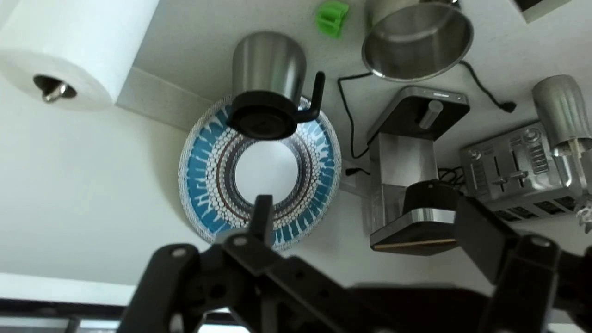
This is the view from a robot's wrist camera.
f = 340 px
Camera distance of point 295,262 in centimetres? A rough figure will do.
10 cm.
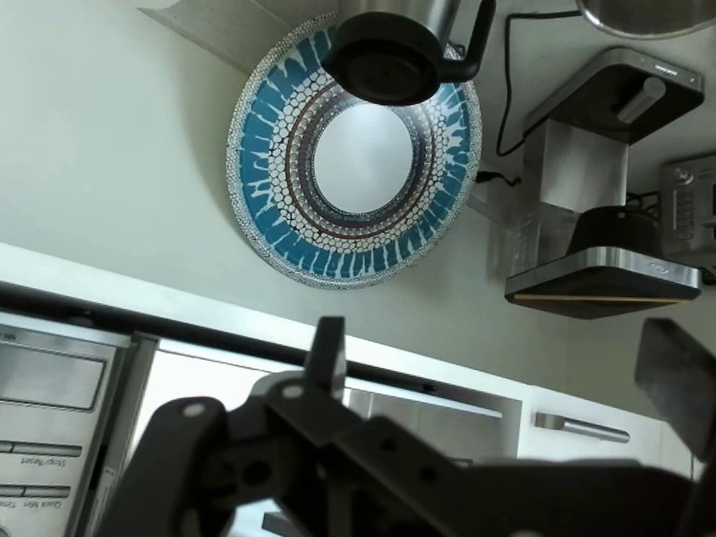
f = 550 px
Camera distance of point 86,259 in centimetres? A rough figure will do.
65 cm.
